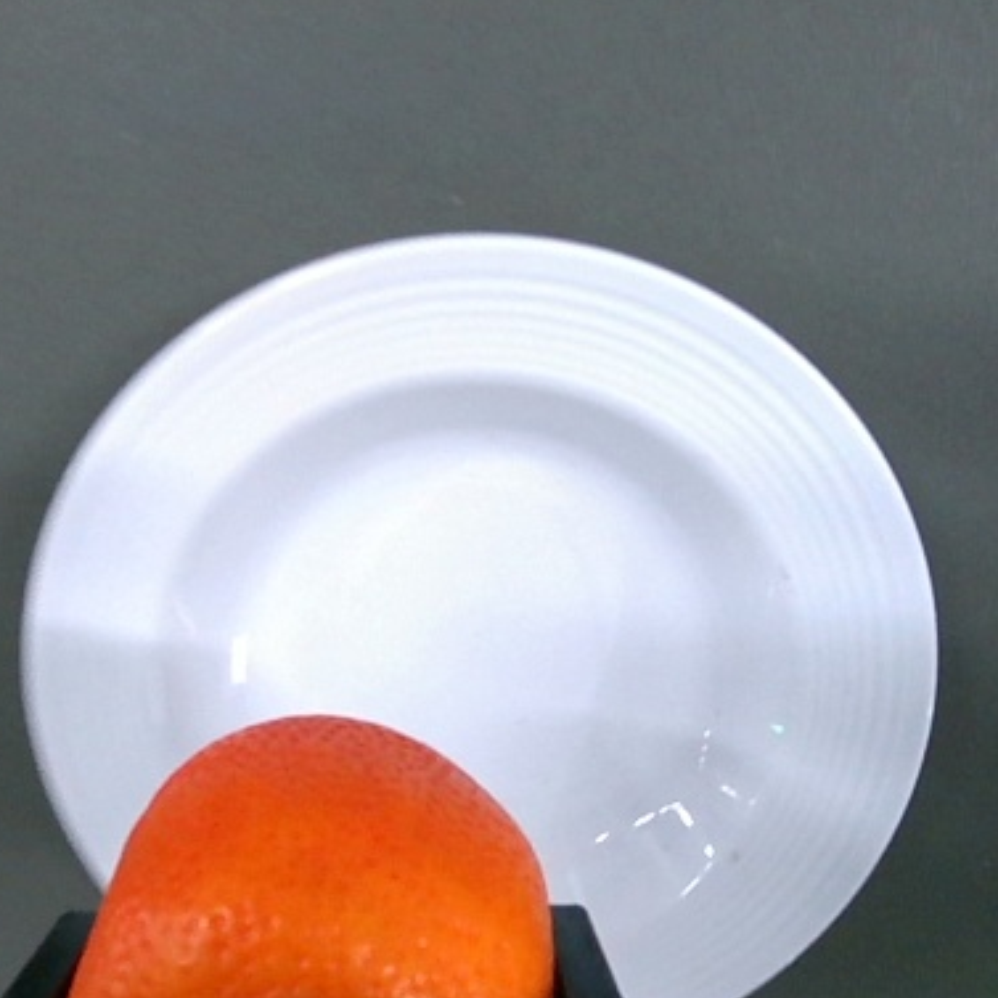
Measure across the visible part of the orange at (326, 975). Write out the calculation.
True size ~ 5.7 cm
Opposite edges: (78, 975), (549, 975)
Apparent size = 549 - 78 = 471 px
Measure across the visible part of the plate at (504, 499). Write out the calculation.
True size ~ 21.9 cm
Opposite edges: (56, 496), (932, 701)
Apparent size = sqrt((932 - 56)**2 + (701 - 496)**2) = 900 px
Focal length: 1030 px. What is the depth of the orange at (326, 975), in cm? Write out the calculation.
Depth = focal length * true size / apparent size = 1030 * 5.7 / 471 = 12.5 cm
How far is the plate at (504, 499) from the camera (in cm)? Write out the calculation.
Depth = focal length * true size / apparent size = 1030 * 21.9 / 900 = 25.1 cm
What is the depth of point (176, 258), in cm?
25.6
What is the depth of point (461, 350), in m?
0.235
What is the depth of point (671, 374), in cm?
23.5
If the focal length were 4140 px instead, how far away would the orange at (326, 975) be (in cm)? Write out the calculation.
Depth = focal length * true size / apparent size = 4140 * 5.7 / 471 = 50.1 cm
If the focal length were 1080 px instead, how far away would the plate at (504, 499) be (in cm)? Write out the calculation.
Depth = focal length * true size / apparent size = 1080 * 21.9 / 900 = 26.3 cm
